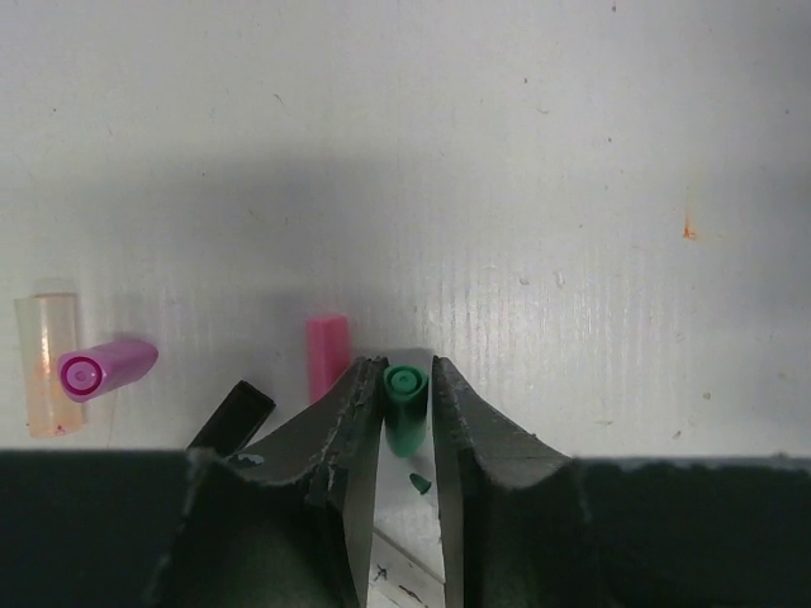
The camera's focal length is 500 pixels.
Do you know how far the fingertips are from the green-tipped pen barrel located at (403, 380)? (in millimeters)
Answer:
15
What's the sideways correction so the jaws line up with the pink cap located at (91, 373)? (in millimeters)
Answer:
74 to the left
